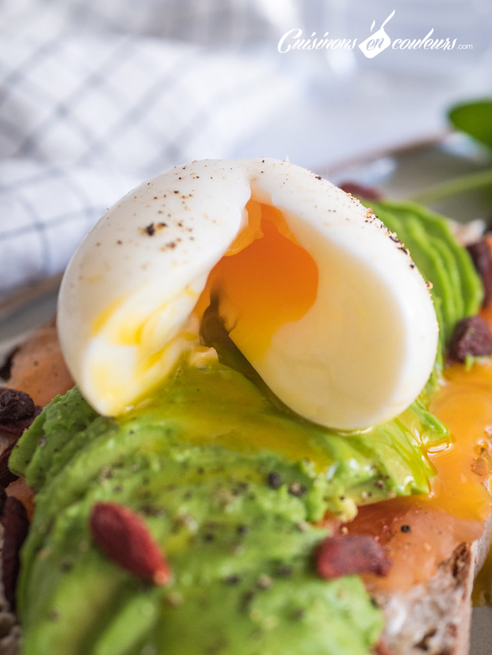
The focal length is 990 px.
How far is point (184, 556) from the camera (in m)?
0.138
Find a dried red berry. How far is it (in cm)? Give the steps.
Position in the image: (128, 542)
Edge pixels: (93, 505), (167, 582)
Apparent size = √((167 - 93)² + (582 - 505)²) = 107 px
True size ≈ 1.5 cm
Distance from the camera = focal length × true size / apparent size = 990 × 1.5 / 107 = 13.9 cm
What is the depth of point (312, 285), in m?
0.159
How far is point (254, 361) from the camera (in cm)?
16.7
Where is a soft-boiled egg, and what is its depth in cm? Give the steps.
Position in the image: (260, 292)
Edge pixels: (68, 266), (435, 318)
Apparent size = √((435 - 68)² + (318 - 266)²) = 371 px
True size ≈ 5.8 cm
Distance from the camera = focal length × true size / apparent size = 990 × 5.8 / 371 = 15.5 cm
